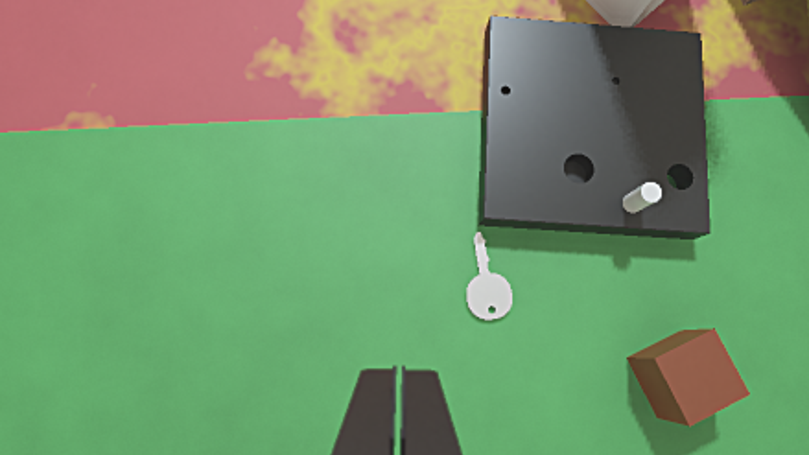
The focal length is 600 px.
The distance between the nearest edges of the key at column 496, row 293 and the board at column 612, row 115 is 0.004 metres.
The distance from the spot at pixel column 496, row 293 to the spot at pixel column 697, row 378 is 0.100 metres.
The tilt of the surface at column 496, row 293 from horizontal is 0 degrees.
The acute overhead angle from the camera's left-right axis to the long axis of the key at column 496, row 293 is 82 degrees.
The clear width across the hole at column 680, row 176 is 0.014 metres.
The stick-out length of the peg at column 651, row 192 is 0.023 metres.
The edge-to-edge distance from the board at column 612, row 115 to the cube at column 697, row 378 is 0.049 metres.
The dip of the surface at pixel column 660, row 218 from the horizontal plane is 0 degrees.
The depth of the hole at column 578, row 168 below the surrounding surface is 0.012 metres.
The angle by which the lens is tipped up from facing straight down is 12 degrees.
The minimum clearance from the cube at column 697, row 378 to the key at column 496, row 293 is 0.065 metres.
